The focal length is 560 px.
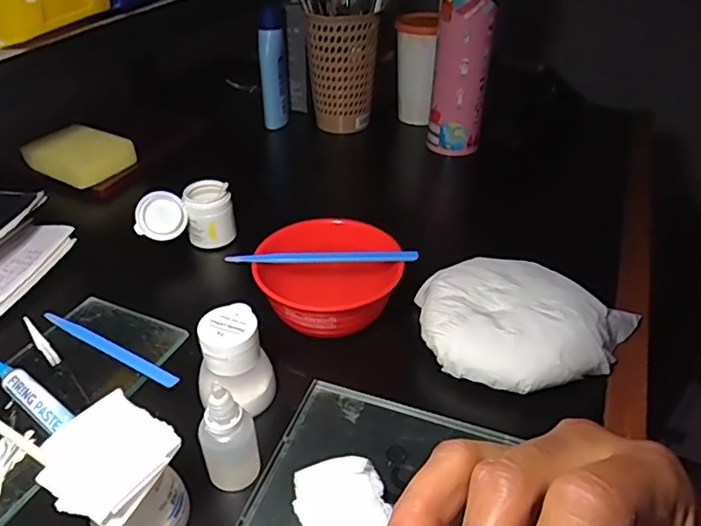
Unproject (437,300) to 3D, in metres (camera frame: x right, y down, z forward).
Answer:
(0.062, 0.027, 0.405)

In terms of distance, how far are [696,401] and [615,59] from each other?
2.279 ft

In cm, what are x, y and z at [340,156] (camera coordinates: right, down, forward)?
(-1.4, -14.7, 77.3)

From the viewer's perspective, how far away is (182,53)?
2.641ft

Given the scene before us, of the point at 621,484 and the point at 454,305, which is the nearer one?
the point at 621,484

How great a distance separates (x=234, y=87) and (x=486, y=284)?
587 millimetres

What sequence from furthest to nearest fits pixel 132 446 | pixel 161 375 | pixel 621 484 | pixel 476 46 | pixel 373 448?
pixel 476 46 > pixel 161 375 > pixel 373 448 > pixel 132 446 > pixel 621 484

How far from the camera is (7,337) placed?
409 millimetres

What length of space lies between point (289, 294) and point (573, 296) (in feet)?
0.669

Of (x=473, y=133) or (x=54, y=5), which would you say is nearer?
(x=54, y=5)

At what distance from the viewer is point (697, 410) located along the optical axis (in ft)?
3.620

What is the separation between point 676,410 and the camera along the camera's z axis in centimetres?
114.4

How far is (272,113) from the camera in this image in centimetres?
72.8

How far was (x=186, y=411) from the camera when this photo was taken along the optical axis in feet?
1.192

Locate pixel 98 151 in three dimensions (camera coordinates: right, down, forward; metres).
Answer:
(-0.278, -0.123, 0.607)

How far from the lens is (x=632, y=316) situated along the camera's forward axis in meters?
0.419

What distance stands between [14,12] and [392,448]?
40.6 cm

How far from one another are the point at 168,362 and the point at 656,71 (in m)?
0.721

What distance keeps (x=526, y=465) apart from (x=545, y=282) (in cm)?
23.9

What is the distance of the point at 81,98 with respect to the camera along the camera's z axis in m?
0.771

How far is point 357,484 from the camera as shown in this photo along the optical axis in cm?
30.5

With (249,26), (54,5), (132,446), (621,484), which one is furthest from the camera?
(249,26)

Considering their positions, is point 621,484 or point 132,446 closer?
point 621,484
